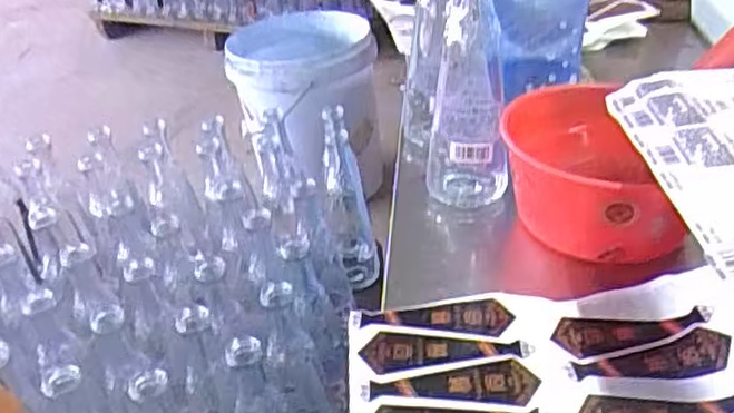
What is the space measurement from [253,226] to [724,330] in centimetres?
48.3

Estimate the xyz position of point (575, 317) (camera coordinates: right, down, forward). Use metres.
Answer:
(0.142, 0.076, 0.517)

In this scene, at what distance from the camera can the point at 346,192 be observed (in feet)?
3.29

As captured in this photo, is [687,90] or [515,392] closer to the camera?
[515,392]

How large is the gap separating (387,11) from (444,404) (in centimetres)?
70.0

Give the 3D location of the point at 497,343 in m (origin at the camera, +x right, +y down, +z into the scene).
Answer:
(0.084, 0.088, 0.493)

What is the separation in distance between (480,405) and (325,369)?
0.35 meters

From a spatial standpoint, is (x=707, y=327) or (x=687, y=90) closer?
(x=707, y=327)

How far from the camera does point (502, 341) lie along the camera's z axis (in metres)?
0.50

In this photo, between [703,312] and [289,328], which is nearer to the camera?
[703,312]

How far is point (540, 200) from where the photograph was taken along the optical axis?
56.3cm

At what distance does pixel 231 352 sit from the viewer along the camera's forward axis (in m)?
0.62

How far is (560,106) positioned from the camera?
25.81 inches

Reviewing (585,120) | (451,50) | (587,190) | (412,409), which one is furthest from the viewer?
(585,120)

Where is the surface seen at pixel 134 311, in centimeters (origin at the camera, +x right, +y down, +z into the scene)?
(-22.2, 10.1, 77.7)

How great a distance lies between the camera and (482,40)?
23.99 inches

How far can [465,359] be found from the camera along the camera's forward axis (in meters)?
0.49

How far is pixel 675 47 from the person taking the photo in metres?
1.00

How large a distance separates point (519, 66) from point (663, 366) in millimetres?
354

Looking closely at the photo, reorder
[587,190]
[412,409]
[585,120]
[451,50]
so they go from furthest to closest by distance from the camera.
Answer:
[585,120], [451,50], [587,190], [412,409]

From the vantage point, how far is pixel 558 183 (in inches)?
20.91

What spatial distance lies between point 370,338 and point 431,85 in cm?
29.5

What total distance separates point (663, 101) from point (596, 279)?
0.462 feet
